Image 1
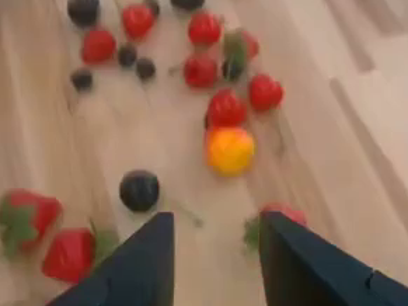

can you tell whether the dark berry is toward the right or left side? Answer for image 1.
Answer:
left
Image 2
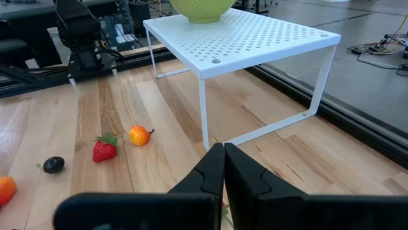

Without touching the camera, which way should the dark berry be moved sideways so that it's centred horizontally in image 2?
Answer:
right
